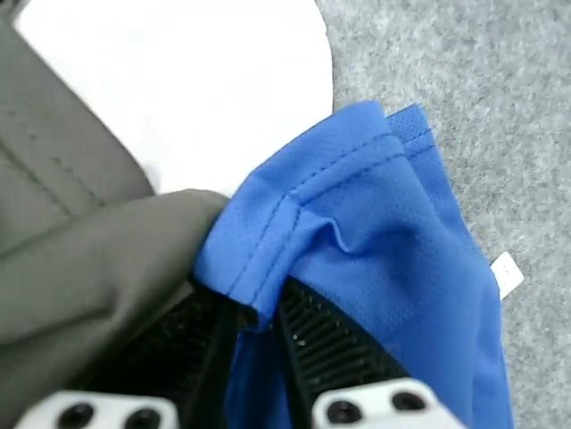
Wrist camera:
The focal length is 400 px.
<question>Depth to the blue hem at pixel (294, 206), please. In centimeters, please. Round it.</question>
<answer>12 centimeters</answer>
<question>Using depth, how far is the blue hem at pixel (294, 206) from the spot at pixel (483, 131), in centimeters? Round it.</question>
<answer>10 centimeters</answer>
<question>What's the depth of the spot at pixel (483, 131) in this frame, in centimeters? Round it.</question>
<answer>17 centimeters</answer>
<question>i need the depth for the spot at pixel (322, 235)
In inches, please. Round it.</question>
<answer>5 inches</answer>
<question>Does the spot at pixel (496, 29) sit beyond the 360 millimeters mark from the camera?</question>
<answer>no</answer>
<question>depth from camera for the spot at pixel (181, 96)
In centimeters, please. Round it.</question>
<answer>14 centimeters</answer>
